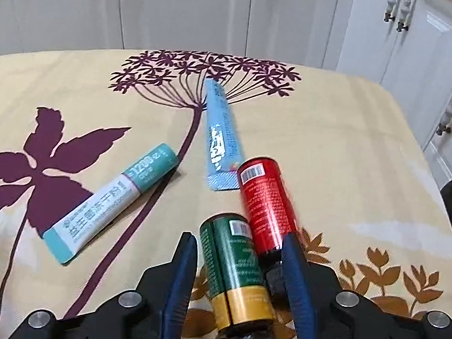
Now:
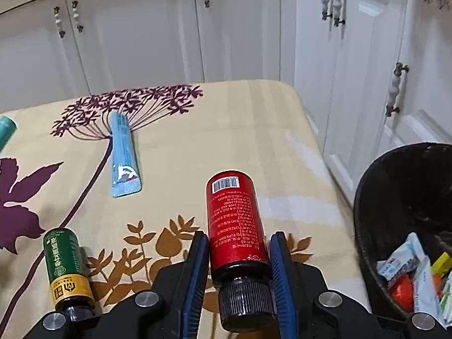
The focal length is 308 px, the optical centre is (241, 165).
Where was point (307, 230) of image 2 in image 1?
[434, 263]
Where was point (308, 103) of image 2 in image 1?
hidden
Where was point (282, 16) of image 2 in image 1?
[338, 6]
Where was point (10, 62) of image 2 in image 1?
[43, 0]
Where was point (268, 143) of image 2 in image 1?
[384, 154]
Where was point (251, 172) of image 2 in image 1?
[374, 187]
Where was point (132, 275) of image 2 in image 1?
hidden
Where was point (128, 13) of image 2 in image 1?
out of view
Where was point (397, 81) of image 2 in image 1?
out of view
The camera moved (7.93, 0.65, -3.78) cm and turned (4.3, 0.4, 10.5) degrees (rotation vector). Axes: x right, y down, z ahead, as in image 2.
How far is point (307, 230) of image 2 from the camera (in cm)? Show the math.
Same point in image 1: (434, 263)
Lens distortion: too large to triangulate
Depth by eye: about 17.9 cm
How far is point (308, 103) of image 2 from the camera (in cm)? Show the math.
Same point in image 1: hidden, so can't triangulate
Depth by eye: about 109.5 cm
